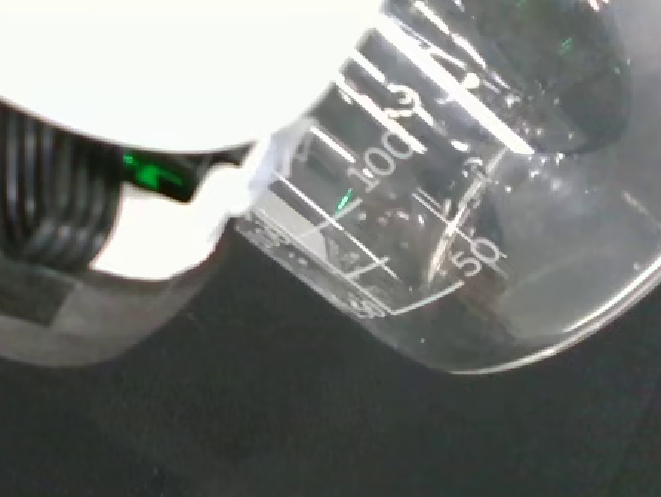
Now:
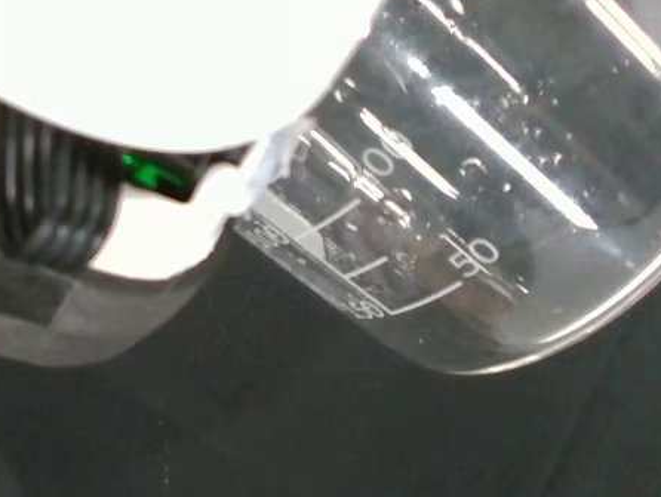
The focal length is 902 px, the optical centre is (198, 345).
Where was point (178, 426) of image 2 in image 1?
[174, 475]
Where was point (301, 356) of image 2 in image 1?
[306, 399]
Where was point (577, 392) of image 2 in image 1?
[617, 434]
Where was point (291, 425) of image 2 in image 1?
[298, 472]
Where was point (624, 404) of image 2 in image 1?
out of view
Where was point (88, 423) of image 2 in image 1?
[76, 473]
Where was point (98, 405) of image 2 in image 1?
[86, 454]
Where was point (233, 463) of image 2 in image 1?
out of view
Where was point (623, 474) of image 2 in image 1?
out of view
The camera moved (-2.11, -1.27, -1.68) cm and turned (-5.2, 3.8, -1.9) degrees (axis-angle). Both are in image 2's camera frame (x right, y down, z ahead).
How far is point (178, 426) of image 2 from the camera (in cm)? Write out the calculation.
Same point in image 1: (174, 475)
Lens distortion: small
Without the rotation = (174, 475) rotated by (5.2, -3.8, 1.9) degrees = (111, 391)
Disparity in x = 111 - 178 = -67 px
Pixels from centre = 111 - 198 = -87 px
Depth = (focal length * move right - pixels from centre * move ahead) / disparity = (902 * (-2.11) - (-87) * (-1.68)) / (-67) = (-1903.22 - 146.16) / (-67) = -2049.38 / (-67) = 30.6 cm
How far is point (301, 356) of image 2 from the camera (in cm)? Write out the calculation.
Same point in image 1: (306, 399)
Lens distortion: small
Without the rotation = (306, 399) rotated by (5.2, -3.8, 1.9) degrees = (245, 320)
Disparity in x = 245 - 301 = -56 px
Pixels from centre = 245 - 198 = 47 px
Depth = (focal length * move right - pixels from centre * move ahead) / disparity = (902 * (-2.11) - 47 * (-1.68)) / (-56) = (-1903.22 - (-78.96)) / (-56) = -1824.26 / (-56) = 32.6 cm
